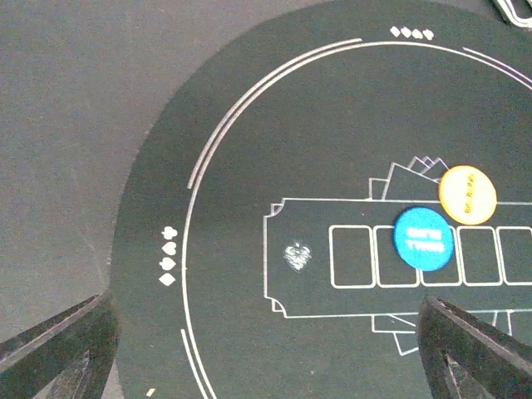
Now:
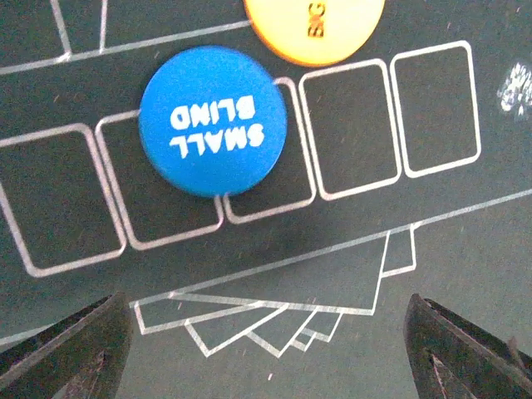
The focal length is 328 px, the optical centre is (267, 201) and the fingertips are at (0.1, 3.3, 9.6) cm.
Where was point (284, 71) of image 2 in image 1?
[452, 224]
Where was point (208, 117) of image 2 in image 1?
[421, 234]
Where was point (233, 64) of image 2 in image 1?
[433, 216]
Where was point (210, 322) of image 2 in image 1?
[404, 335]
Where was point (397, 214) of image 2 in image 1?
[500, 301]
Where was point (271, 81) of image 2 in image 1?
[447, 226]
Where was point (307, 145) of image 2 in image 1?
[459, 257]
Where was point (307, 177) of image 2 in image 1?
[458, 272]
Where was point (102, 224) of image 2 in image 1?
[367, 271]
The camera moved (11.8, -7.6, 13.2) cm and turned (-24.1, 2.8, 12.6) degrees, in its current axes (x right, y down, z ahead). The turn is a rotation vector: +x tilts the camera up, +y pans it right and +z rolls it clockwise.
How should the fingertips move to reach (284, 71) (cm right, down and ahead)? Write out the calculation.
Match in image 1: (452, 224)
Lens distortion: small
Without the rotation = (452, 224) rotated by (24.1, -2.8, -12.6) degrees = (431, 40)
Shift in x = 431 - 284 = 147 px
Pixels from centre = 431 - 267 = 164 px
Depth = (focal length × move right - pixels from centre × move ahead) / shift = (328 × 11.8 - 164 × 13.2) / 147 = (3870.4 - 2164.8) / 147 = 1705.6 / 147 = 11.6 cm
Right of the camera = (x - centre x) × depth / focal length = (284 - 267) × 11.6 / 328 = 0.6 cm
Down from the camera = (y - centre y) × depth / focal length = (71 - 201) × 11.6 / 328 = -4.6 cm
Offset = (right, down, depth) - fingertips = (0.6, -4.6, 11.6) - (0.1, 3.3, 9.6) = (0.5, -7.9, 2.0) cm
Between the fingers? no
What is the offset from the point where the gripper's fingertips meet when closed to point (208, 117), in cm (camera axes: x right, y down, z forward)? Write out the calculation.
Match in image 1: (421, 234)
Lens distortion: small
Without the rotation = (421, 234) rotated by (24.1, -2.8, -12.6) degrees = (400, 59)
Shift in x = 400 - 208 = 192 px
Pixels from centre = 400 - 267 = 133 px
Depth = (focal length × move right - pixels from centre × move ahead) / shift = (328 × 11.8 - 133 × 13.2) / 192 = (3870.4 - 1755.6) / 192 = 2114.8 / 192 = 11.0 cm
Right of the camera = (x - centre x) × depth / focal length = (208 - 267) × 11.0 / 328 = -2.0 cm
Down from the camera = (y - centre y) × depth / focal length = (117 - 201) × 11.0 / 328 = -2.8 cm
Offset = (right, down, depth) - fingertips = (-2.0, -2.8, 11.0) - (0.1, 3.3, 9.6) = (-2.1, -6.1, 1.4) cm
Between the fingers? no
